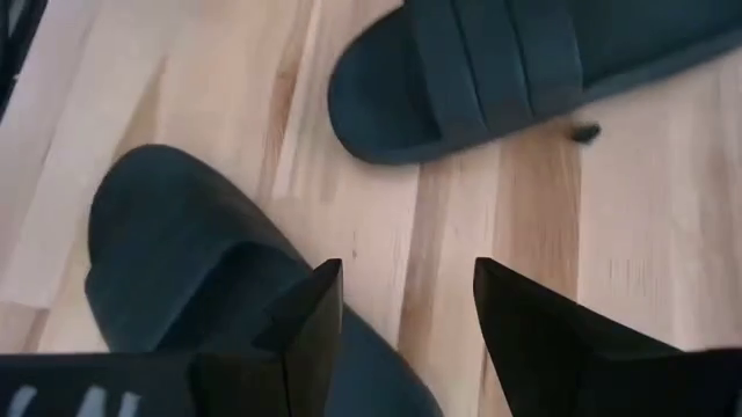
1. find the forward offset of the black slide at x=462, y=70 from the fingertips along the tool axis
roughly 9.1 cm
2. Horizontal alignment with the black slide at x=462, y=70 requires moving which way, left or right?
right
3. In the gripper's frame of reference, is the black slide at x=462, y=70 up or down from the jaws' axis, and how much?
5.5 cm up
